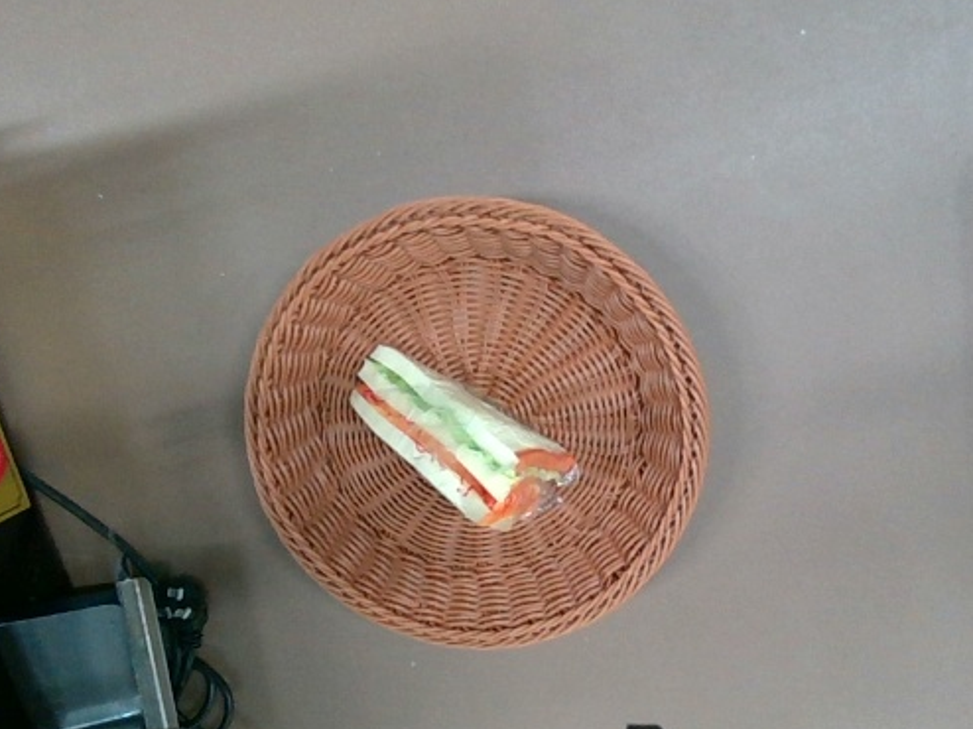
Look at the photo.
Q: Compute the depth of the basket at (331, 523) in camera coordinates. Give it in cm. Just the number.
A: 52.3
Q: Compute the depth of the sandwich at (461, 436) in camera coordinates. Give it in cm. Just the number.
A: 42.8
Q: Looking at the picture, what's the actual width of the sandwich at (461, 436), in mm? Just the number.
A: 58
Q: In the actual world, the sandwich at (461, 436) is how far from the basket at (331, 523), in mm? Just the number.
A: 147
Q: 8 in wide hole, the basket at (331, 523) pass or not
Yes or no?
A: no
